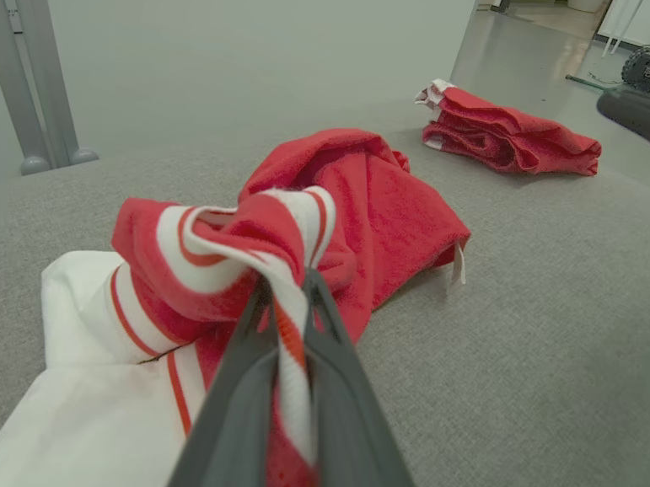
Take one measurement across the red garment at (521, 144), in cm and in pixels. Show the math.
Physical size ≈ 18.4 cm
Opposite edges: (434, 113), (596, 171)
Size in the image = √((596 - 434)² + (171 - 113)²) = 172 px
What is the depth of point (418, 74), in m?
0.987
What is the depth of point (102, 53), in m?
0.574
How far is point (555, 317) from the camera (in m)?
0.264
